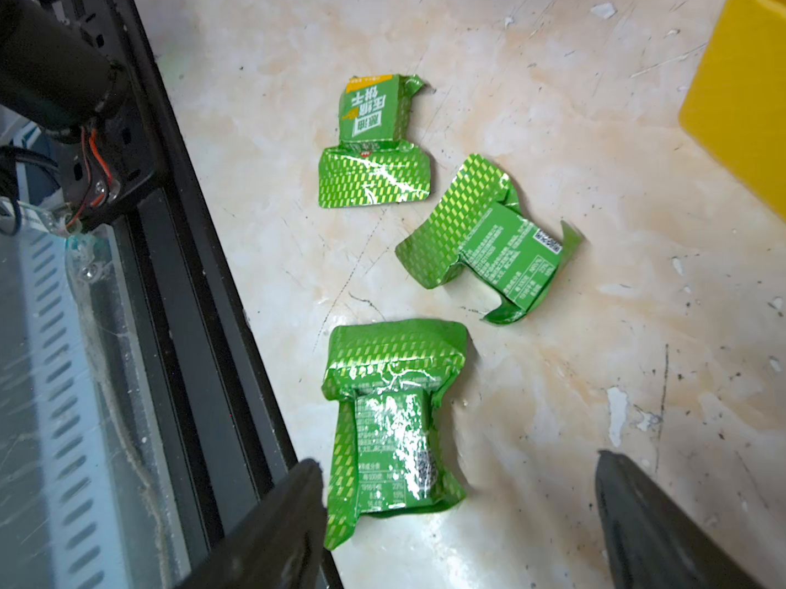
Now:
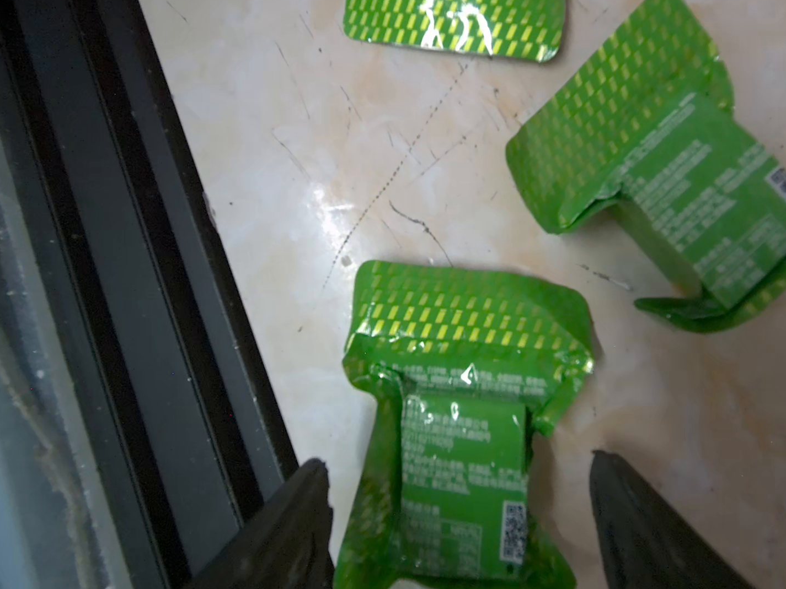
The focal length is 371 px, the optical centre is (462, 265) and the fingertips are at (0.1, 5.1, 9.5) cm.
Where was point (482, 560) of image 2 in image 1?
[406, 492]
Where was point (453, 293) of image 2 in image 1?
[383, 335]
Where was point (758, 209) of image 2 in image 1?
[532, 253]
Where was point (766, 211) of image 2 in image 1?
[536, 253]
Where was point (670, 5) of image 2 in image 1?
[478, 161]
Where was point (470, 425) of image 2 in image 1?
[394, 407]
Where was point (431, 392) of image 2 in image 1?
[374, 396]
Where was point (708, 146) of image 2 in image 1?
[501, 227]
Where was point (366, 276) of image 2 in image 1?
[334, 335]
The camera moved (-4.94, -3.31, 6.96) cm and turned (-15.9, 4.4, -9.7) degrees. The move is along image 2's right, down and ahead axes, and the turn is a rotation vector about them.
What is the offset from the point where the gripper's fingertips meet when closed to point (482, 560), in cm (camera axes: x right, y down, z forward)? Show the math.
In image 1: (406, 492)
Lens distortion: small
Corrected for the turn = (406, 492) rotated by (15.9, -4.4, 9.7) degrees = (359, 358)
Parallax in y = 358 - 560 = -202 px
Pixels from centre = 358 - 265 = 93 px
Depth = (focal length × move down - pixels from centre × move ahead) / parallax = (371 × (-3.31) - 93 × 6.96) / (-202) = (-1228.01 - 647.28) / (-202) = -1875.29 / (-202) = 9.3 cm
Right of the camera ≈ 0.5 cm
Down from the camera ≈ 6.9 cm
From the fingertips = (right, down, depth) - fingertips = (0.5, 6.9, 9.3) - (0.1, 5.1, 9.5) = (0.4, 1.8, -0.2) cm
Is that point where the fingertips would close? maybe
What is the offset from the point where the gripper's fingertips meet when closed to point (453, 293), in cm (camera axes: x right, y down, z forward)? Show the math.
In image 1: (383, 335)
Lens distortion: small
Corrected for the turn = (383, 335) rotated by (15.9, -4.4, 9.7) degrees = (351, 215)
Parallax in x = 351 - 453 = -102 px
Pixels from centre = 351 - 462 = -111 px
Depth = (focal length × move right - pixels from centre × move ahead) / parallax = (371 × (-4.94) - (-111) × 6.96) / (-102) = (-1832.74 - (-772.56)) / (-102) = -1060.18 / (-102) = 10.4 cm
Right of the camera = (x - centre x) × depth / focal length = (453 - 462) × 10.4 / 371 = -0.3 cm
Down from the camera = (y - centre y) × depth / focal length = (293 - 265) × 10.4 / 371 = 0.8 cm
From the fingertips = (right, down, depth) - fingertips = (-0.3, 0.8, 10.4) - (0.1, 5.1, 9.5) = (-0.4, -4.3, 0.9) cm
Is that point where the fingertips would close? no
